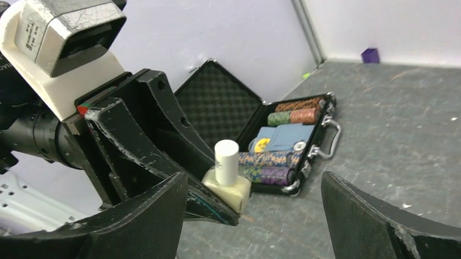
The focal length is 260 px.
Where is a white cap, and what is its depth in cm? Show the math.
Pixel: (227, 146)
Opposite edges: (215, 163), (238, 163)
Span in pixels = 238 - 215 = 23 px
Actual span ≈ 1.5 cm
Distance from the camera = focal length * actual span / span in pixels = 260 * 1.5 / 23 = 17.0 cm
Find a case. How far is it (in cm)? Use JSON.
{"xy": [227, 112], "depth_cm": 72.3}
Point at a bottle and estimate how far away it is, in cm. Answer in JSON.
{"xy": [229, 184], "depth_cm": 18.9}
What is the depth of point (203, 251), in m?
0.533
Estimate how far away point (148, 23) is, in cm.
64.5
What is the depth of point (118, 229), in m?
0.074
